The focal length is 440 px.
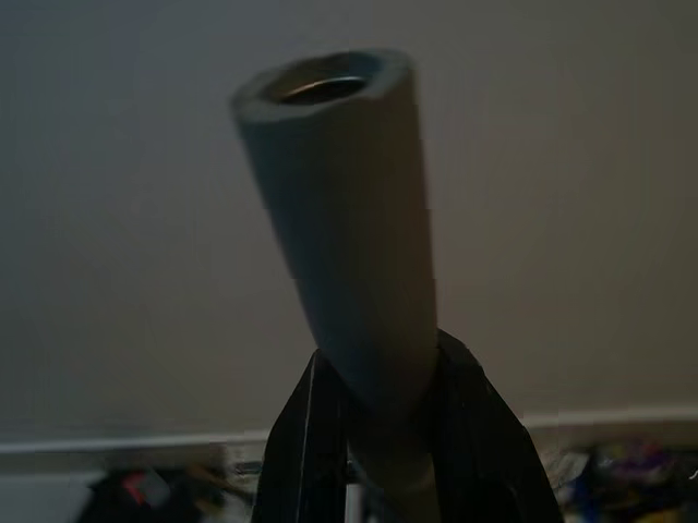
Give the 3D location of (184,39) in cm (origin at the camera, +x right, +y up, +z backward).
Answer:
(-14.3, 19.2, -38.8)

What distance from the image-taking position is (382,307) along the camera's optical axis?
6.7cm

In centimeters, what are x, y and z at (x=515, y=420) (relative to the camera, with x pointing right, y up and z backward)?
(2.7, -2.6, -7.1)

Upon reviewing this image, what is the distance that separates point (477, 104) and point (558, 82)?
0.228ft

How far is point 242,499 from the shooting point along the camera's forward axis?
69.7cm

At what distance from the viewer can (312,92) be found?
0.229 feet

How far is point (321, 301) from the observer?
0.067m

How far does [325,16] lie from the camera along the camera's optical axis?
14.45 inches

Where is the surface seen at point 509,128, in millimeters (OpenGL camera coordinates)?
(150, 118, -404)

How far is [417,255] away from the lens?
0.066 m

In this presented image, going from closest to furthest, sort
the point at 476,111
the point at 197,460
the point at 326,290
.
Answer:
the point at 326,290, the point at 476,111, the point at 197,460

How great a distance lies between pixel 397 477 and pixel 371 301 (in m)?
0.043

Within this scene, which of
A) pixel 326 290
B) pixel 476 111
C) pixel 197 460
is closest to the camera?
pixel 326 290

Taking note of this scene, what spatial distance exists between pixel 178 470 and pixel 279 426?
2.752 ft

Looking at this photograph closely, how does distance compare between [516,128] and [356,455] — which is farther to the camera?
[516,128]

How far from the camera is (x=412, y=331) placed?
0.238 ft

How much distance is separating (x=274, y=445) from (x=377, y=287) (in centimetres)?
3.0

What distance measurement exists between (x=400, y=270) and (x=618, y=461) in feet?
2.241

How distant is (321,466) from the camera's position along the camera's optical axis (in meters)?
0.065

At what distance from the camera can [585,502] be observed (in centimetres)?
57.3

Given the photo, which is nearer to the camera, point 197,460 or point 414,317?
point 414,317

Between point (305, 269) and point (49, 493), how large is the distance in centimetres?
101.0

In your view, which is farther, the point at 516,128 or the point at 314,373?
the point at 516,128
